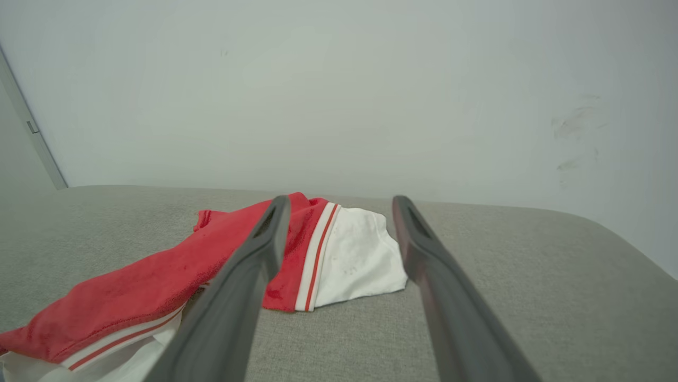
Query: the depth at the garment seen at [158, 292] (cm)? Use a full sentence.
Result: Along the camera's viewing axis, the garment seen at [158, 292] is 20.9cm out.
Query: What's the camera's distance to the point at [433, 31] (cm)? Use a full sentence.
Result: By my estimate, the point at [433, 31] is 48.8cm from the camera.
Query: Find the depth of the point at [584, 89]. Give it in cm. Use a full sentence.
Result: In this image, the depth of the point at [584, 89] is roughly 48.7cm.
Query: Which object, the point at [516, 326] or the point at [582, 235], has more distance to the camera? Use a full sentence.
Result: Between the point at [516, 326] and the point at [582, 235], the object deeper in the scene is the point at [582, 235].
